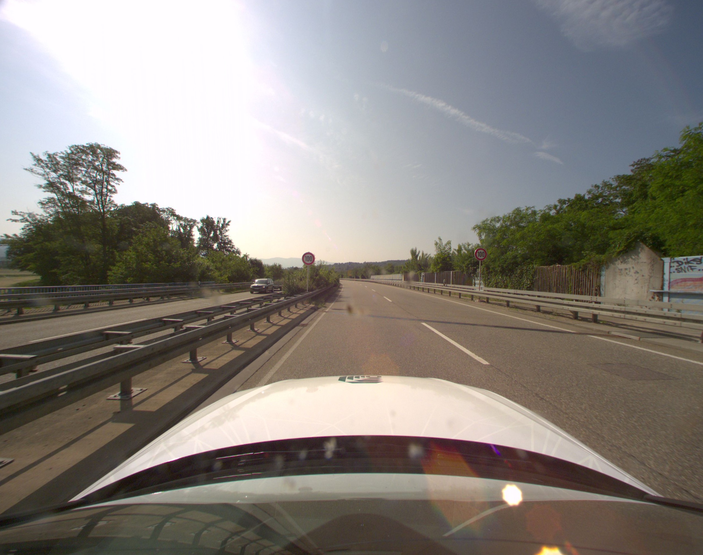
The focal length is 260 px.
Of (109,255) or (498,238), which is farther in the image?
(109,255)

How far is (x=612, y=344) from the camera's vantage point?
585cm

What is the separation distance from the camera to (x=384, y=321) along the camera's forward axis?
9423 mm

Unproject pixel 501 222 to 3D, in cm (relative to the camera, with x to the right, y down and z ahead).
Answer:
(1055, -385, 1909)

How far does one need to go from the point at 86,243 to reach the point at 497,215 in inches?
2519

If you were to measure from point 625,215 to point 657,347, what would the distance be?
17389mm

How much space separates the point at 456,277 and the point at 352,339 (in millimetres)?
22338

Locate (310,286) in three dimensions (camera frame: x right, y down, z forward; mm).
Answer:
(-2869, 655, 16350)

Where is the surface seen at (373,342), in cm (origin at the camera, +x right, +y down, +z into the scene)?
(41, 157, 627)

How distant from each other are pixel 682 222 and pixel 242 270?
4124 centimetres

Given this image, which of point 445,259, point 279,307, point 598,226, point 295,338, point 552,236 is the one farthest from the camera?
point 445,259

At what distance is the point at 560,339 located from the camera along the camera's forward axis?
6389 mm

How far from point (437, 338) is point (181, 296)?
21538 millimetres

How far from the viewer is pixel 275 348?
19.2 ft

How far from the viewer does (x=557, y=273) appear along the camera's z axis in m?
13.4

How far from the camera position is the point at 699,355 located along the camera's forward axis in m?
4.92

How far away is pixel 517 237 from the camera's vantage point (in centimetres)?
1618

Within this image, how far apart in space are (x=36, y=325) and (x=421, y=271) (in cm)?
3704

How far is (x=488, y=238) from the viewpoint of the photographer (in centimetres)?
2009

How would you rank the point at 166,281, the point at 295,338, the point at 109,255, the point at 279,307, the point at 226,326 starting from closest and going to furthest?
the point at 226,326
the point at 295,338
the point at 279,307
the point at 166,281
the point at 109,255

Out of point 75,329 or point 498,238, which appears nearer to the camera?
point 75,329

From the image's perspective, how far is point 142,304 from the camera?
16.1 m

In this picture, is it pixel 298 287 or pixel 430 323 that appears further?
pixel 298 287
